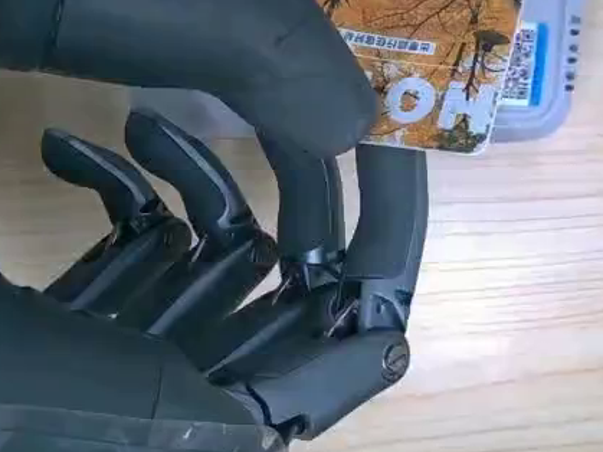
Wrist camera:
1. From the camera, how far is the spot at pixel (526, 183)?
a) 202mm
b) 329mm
a
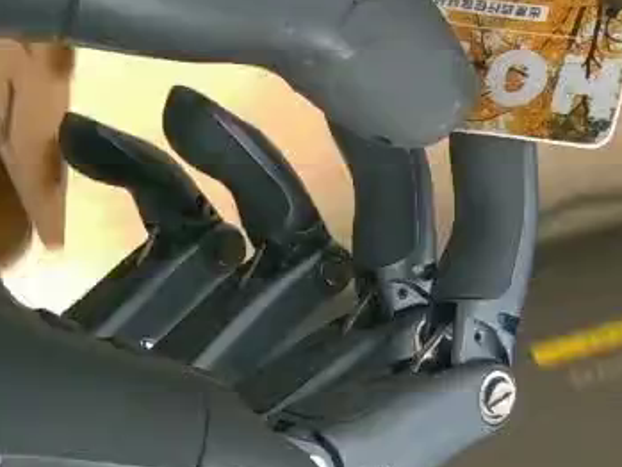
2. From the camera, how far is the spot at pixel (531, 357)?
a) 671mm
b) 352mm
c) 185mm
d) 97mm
b
